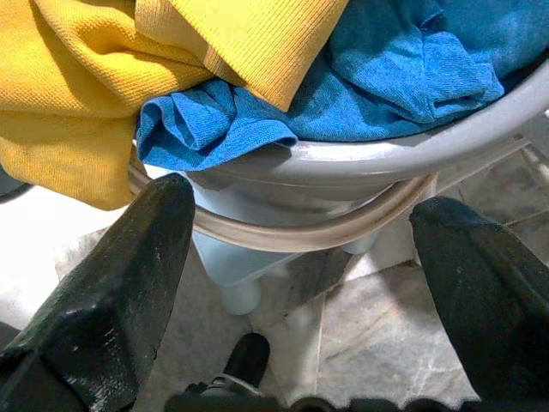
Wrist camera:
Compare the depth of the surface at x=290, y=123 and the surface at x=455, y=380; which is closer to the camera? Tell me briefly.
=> Looks like the surface at x=290, y=123.
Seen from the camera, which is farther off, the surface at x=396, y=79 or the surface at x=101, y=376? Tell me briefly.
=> The surface at x=396, y=79 is more distant.
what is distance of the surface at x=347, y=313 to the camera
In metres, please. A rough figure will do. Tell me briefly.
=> About 0.68 meters.
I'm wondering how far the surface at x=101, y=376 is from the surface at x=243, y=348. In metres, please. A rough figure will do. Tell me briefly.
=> Straight line: 0.63 meters.
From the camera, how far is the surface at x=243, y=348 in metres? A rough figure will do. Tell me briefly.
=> 0.64 meters, roughly.
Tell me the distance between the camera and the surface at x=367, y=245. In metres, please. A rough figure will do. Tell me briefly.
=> About 0.69 meters.
